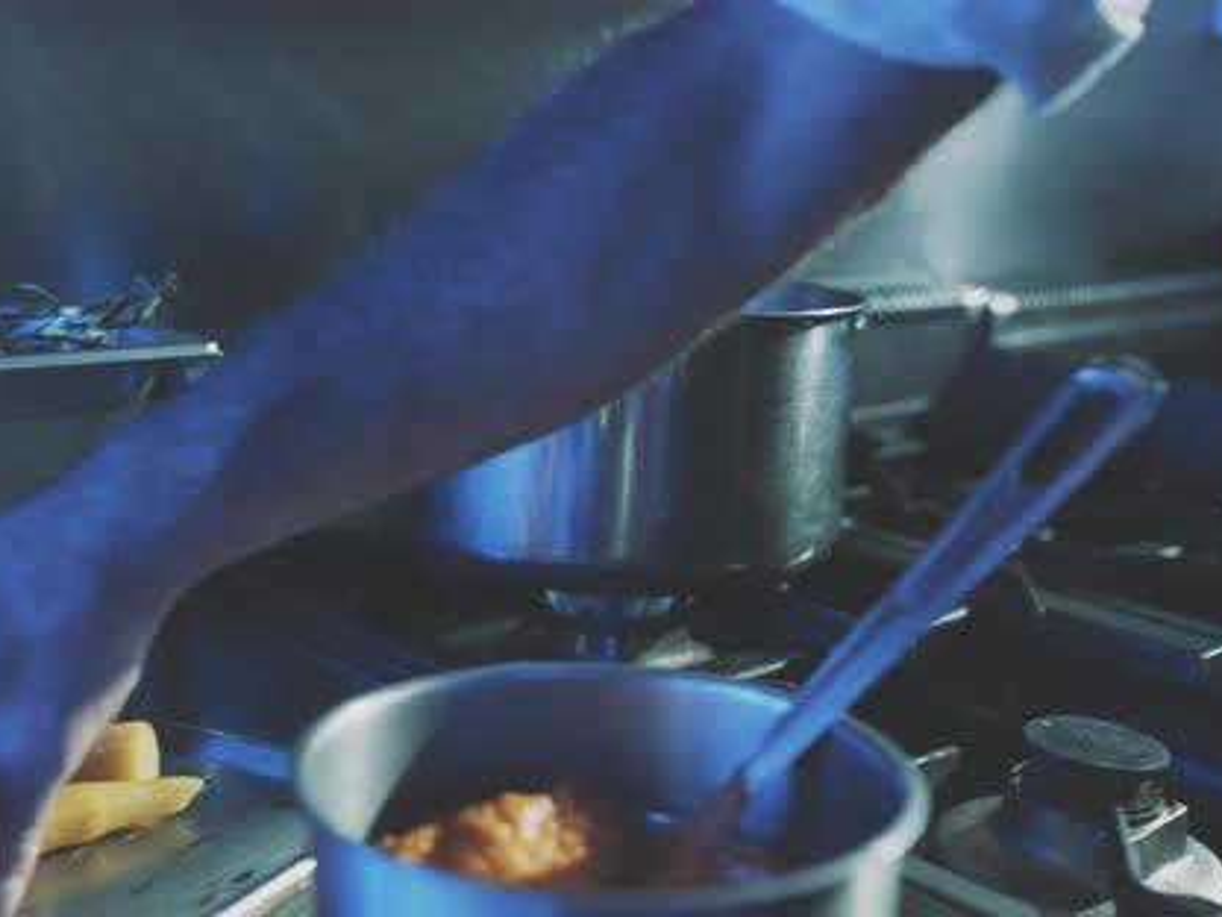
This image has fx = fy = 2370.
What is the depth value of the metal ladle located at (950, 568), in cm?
Its depth is about 70.9 cm.

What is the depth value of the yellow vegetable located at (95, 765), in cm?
Its depth is about 90.7 cm.

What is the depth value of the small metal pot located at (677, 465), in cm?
Its depth is about 105.5 cm.

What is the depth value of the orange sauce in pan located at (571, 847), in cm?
Its depth is about 74.0 cm.

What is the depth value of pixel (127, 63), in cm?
Its depth is about 120.7 cm.

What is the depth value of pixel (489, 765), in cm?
Its depth is about 77.5 cm.

